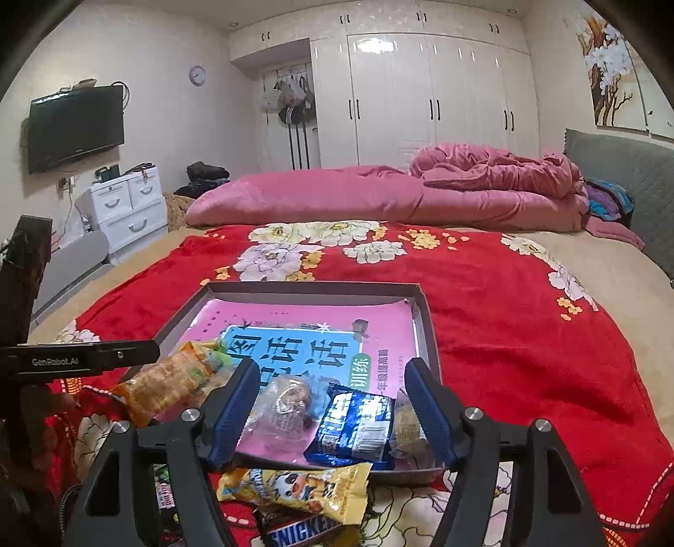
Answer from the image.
How much deeper does the spot at [391, 78] sit in the image than the spot at [319, 491]?
A: 67.6 inches
B: 103.9 inches
A
Out of the spot at [307, 130] and the spot at [217, 380], which is closer in?
A: the spot at [307, 130]
B: the spot at [217, 380]
B
what is distance of the spot at [362, 488] to the camera
A: 2.4 inches
B: 4.3 inches
B
The spot at [362, 488] to the spot at [391, 78], how far?
A: 76.9 inches
B: 112.7 inches
B
What is the distance between the spot at [364, 484] and the spot at [319, 491], measured point to point?
1.0 inches
What's the depth to the spot at [364, 484]?
A: 4.4 inches
B: 2.3 inches
A
Give me the range from the camera to the spot at [502, 482].
A: 4.4 inches
B: 2.3 inches
C: 1.2 inches
A
